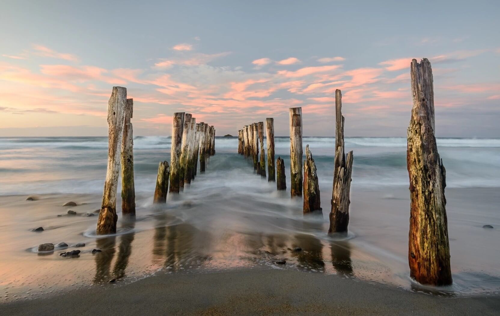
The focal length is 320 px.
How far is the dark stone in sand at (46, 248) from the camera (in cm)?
449.6
